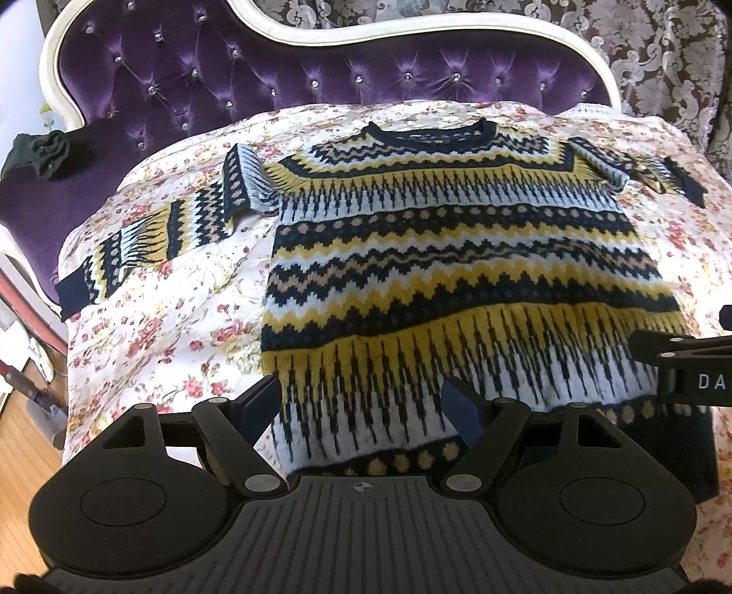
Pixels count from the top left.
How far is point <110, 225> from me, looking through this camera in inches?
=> 16
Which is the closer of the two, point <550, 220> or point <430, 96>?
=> point <550, 220>
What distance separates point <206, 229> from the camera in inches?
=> 13
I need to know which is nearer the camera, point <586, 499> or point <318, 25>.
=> point <586, 499>
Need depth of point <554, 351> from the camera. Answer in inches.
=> 8
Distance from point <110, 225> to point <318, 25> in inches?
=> 22
